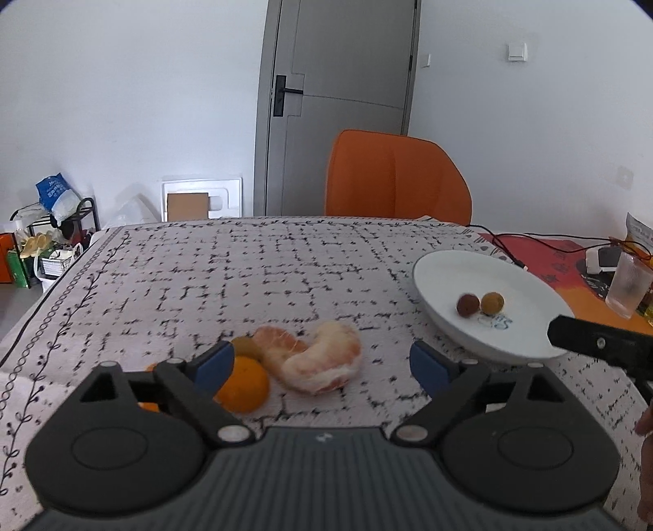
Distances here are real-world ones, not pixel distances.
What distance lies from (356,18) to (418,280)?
171.4 centimetres

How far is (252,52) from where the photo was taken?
1255mm

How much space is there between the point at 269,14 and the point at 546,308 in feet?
5.67

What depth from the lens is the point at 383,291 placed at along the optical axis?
33.7 cm

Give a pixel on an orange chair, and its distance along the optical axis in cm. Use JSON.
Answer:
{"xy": [396, 176], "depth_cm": 82.4}

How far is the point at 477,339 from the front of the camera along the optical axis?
8.59 inches

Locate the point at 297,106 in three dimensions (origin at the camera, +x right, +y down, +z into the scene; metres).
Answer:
(-0.142, -0.891, 1.454)

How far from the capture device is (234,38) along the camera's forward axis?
1189 millimetres

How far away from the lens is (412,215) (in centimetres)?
85.2

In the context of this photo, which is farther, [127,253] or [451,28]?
[451,28]

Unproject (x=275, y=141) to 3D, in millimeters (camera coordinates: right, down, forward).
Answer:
(-263, -714, 1523)

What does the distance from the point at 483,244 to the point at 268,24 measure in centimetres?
153.6

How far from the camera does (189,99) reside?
1303mm

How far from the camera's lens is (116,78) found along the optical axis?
43.51 inches

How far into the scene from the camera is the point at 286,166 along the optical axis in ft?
5.27

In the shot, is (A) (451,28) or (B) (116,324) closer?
(B) (116,324)

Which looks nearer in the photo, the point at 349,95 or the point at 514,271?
the point at 514,271

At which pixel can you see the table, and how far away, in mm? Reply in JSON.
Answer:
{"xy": [286, 266], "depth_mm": 364}
